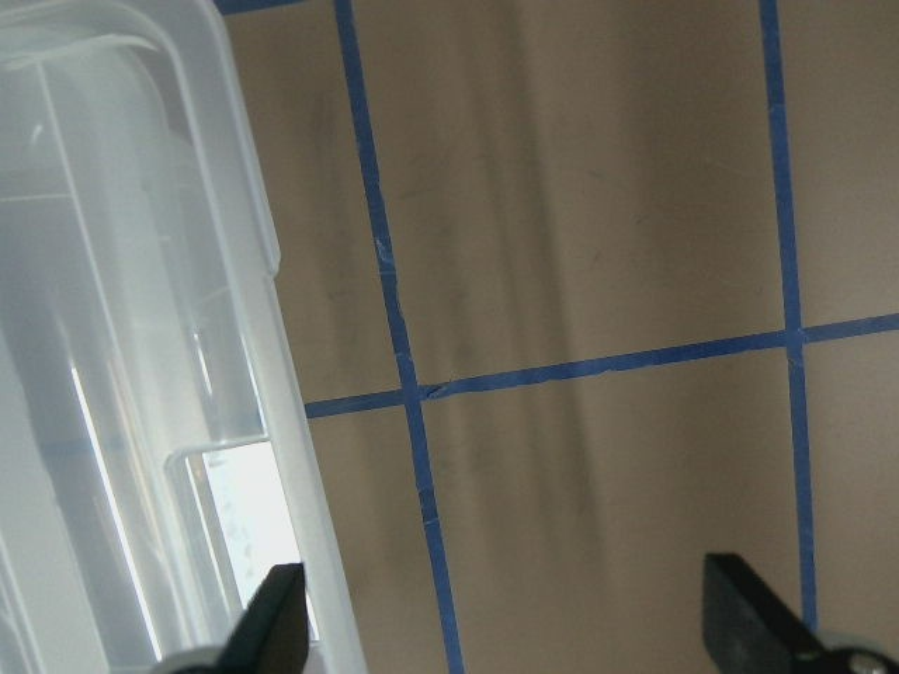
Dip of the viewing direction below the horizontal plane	80°
